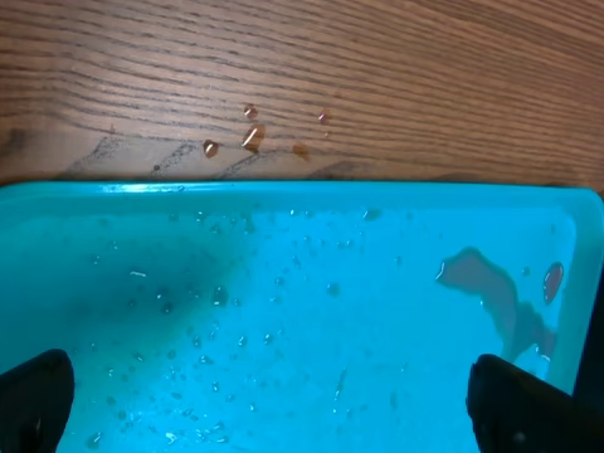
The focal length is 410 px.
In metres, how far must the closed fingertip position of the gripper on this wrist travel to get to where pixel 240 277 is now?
0.098

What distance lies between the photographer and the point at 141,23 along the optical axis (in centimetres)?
15.0

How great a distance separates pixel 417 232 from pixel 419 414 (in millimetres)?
128

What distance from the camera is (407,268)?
24.2 centimetres

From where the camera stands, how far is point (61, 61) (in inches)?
5.50

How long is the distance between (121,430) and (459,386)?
22.3 centimetres

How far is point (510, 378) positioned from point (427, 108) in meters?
0.175

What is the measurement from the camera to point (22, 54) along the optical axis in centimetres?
13.4

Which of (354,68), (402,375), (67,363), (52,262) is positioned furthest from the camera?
(402,375)

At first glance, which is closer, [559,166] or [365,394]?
[365,394]

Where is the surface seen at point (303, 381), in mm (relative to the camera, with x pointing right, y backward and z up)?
(1, -222, -84)

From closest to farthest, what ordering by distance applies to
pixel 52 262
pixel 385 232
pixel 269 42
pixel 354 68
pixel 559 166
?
1. pixel 52 262
2. pixel 269 42
3. pixel 354 68
4. pixel 385 232
5. pixel 559 166

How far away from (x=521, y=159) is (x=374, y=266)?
5.17 inches

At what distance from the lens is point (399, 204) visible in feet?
0.746

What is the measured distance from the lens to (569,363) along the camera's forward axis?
1.106 feet

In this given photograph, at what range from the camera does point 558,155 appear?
0.295 m

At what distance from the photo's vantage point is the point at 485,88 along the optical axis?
24.6 centimetres

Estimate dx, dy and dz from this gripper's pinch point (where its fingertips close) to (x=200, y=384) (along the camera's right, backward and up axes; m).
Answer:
(-0.040, -0.096, -0.041)

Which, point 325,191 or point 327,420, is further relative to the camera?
point 327,420

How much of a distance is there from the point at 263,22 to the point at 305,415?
0.201m

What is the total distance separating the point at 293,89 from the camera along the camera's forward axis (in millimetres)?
187

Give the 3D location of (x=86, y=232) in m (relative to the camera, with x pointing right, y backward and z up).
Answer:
(-0.084, -0.152, -0.002)

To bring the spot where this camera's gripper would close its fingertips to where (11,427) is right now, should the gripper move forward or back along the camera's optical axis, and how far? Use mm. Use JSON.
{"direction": "back", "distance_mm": 24}

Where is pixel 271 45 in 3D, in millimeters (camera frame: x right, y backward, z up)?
(-14, -177, 79)

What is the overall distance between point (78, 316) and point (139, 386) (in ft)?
0.142

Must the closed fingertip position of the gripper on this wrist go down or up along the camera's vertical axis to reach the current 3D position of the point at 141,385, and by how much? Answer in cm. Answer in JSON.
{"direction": "down", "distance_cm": 3.7}

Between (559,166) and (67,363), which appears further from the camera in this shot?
(559,166)
